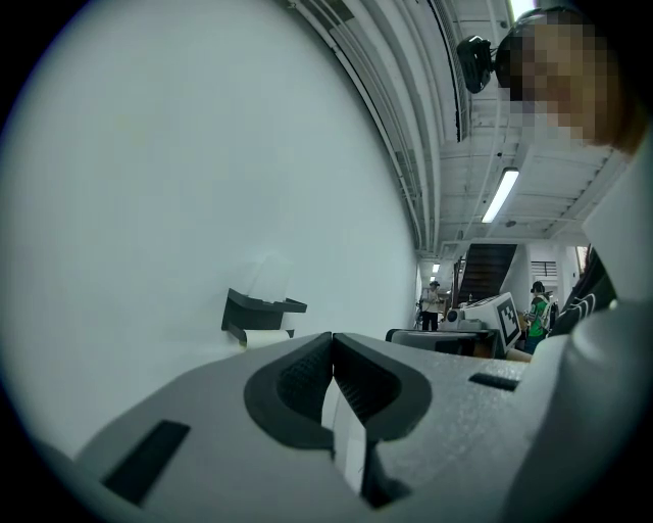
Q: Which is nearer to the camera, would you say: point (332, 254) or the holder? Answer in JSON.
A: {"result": "holder"}
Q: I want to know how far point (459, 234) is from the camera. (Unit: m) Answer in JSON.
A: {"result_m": 2.89}
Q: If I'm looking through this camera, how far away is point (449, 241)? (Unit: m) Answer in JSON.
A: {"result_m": 3.05}
